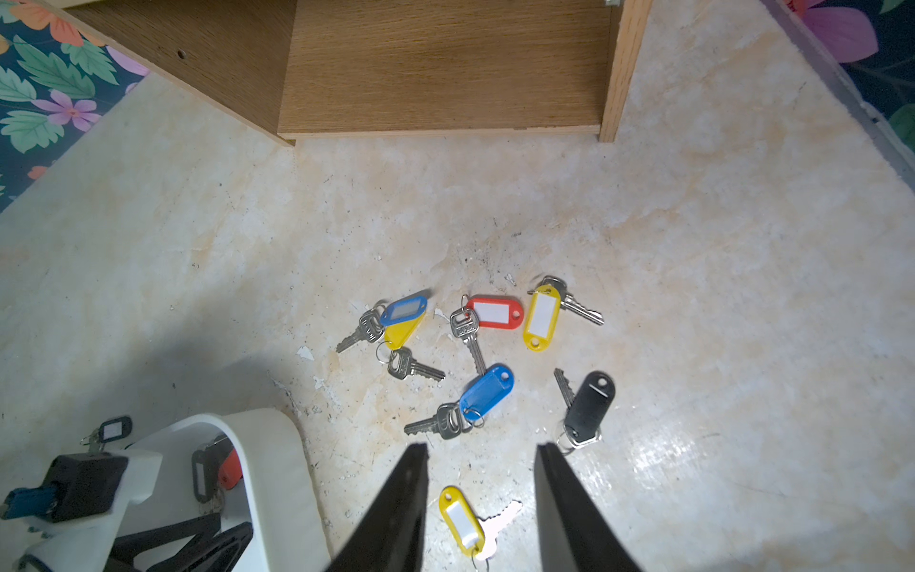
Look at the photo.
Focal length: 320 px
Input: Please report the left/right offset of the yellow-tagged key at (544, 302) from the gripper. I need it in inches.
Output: Right: 2.3 in.
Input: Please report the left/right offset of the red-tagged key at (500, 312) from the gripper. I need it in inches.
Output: Right: 1.0 in.
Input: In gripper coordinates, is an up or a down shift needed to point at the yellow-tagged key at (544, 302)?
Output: Down.
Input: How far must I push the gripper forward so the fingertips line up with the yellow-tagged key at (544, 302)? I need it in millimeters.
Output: 152 mm.
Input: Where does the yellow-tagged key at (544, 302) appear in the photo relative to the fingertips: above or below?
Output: Above.
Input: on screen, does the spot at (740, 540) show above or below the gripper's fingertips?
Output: Below.
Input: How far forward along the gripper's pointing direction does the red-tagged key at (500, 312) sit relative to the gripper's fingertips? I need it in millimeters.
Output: 159 mm.
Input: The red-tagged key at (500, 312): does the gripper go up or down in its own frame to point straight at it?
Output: Down.
